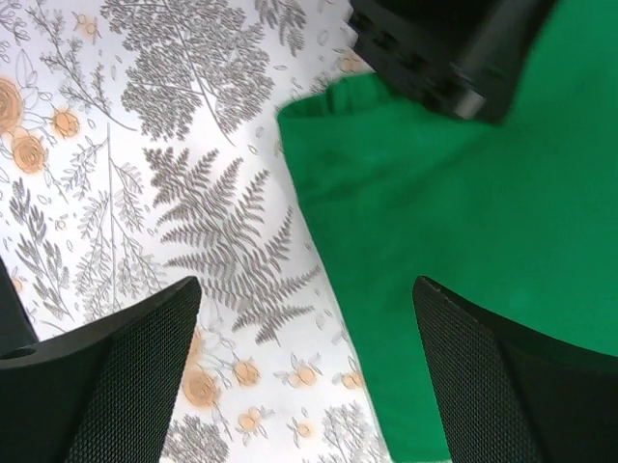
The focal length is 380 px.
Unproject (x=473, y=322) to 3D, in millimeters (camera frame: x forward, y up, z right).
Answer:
(96, -22, 42)

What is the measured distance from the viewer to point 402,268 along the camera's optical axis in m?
0.232

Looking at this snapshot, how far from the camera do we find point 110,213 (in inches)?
10.73

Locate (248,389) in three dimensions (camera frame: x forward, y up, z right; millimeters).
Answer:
(273, -111, -44)

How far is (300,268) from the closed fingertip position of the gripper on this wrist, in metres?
0.105

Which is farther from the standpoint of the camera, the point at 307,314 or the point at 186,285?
the point at 307,314

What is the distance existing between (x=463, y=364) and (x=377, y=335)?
0.478 ft

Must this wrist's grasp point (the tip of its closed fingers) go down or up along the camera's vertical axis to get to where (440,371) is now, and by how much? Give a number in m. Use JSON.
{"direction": "down", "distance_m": 0.024}

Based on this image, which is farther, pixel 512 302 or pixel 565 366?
pixel 512 302

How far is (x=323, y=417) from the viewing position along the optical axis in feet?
0.875

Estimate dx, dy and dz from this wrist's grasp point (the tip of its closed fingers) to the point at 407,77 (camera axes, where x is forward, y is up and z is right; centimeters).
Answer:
(0.0, 8.2, 4.0)

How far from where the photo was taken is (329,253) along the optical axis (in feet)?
0.795

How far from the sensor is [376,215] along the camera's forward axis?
0.752ft

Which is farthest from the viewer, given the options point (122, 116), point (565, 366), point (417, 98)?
point (122, 116)

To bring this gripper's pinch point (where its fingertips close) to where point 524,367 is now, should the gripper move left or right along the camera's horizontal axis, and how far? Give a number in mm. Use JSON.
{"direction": "right", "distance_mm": 43}

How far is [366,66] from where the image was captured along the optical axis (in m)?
0.229

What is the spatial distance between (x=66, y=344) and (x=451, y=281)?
20.1cm

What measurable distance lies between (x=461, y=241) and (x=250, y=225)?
0.438 ft

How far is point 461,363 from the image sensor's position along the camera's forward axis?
103 mm

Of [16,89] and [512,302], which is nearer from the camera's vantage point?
[512,302]

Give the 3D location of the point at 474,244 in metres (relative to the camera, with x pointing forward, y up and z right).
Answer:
(0.222, -0.005, 0.097)

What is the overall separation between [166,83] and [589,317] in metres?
0.302

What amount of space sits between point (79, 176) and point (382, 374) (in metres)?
0.254

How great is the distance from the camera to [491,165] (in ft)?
0.702

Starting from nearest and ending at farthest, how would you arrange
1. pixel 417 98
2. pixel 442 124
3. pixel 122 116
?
pixel 417 98 < pixel 442 124 < pixel 122 116

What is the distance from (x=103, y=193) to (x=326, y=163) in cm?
16.4

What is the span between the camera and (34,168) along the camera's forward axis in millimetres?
278
